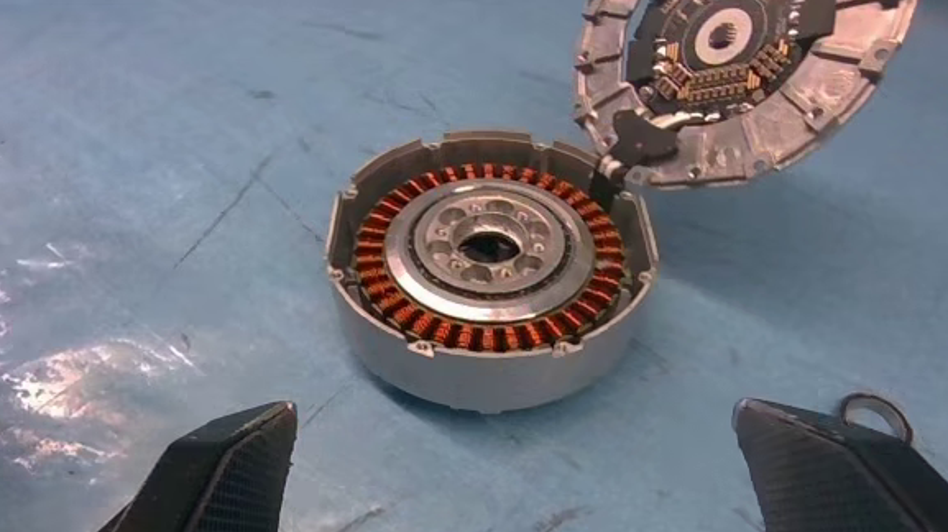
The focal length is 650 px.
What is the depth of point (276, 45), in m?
0.313
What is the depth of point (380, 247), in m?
0.193
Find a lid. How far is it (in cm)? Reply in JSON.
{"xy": [722, 63], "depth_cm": 18.3}
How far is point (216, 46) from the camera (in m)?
0.312
